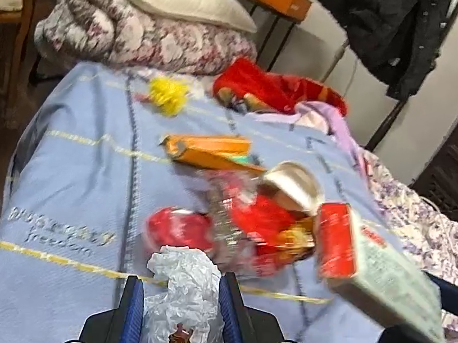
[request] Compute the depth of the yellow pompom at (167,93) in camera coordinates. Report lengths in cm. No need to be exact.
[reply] Roughly 44 cm from the viewpoint.
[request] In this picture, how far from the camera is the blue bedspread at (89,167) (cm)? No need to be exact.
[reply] Estimated at 33 cm.
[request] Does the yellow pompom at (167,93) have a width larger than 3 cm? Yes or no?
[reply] Yes.
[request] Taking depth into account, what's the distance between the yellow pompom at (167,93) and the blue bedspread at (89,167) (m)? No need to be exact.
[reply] Estimated: 0.17 m.
